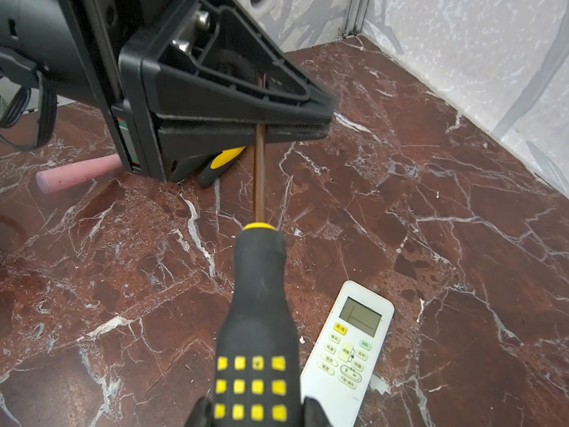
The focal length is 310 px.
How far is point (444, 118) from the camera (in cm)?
51.0
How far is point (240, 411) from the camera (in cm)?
6.8
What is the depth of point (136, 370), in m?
0.297
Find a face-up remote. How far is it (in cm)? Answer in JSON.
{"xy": [336, 375], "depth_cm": 28.0}
